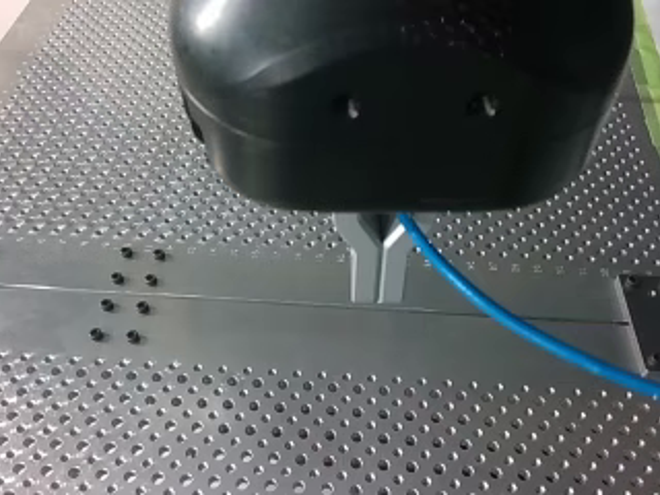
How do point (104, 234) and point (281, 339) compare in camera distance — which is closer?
point (281, 339)

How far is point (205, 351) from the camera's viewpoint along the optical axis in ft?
1.67

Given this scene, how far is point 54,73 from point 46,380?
0.43 meters

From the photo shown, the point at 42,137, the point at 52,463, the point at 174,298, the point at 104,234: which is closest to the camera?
the point at 52,463

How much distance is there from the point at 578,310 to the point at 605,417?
0.328 feet

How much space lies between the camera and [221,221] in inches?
23.84

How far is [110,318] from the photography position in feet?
1.74

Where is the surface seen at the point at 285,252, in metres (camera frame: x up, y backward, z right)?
(-0.005, -0.581, -0.041)

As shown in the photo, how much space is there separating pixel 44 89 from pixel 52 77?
0.03 m

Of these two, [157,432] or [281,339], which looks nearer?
[157,432]

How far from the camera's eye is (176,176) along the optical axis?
648mm

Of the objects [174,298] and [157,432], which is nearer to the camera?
[157,432]

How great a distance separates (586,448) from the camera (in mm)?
459

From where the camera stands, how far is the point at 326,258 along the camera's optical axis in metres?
0.58

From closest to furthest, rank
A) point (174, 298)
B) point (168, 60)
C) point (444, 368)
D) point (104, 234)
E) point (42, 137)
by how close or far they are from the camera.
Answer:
point (444, 368) < point (174, 298) < point (104, 234) < point (42, 137) < point (168, 60)

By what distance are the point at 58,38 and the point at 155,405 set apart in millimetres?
560

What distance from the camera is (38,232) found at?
59.4 centimetres

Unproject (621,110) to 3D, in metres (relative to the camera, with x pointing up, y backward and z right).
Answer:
(0.158, -0.730, 0.336)

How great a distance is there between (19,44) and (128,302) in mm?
460

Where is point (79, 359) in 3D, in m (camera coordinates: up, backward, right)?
(-0.090, -0.503, -0.201)

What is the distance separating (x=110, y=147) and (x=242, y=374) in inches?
12.65

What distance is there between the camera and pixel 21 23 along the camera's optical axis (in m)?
0.84

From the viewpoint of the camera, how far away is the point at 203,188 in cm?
63.6
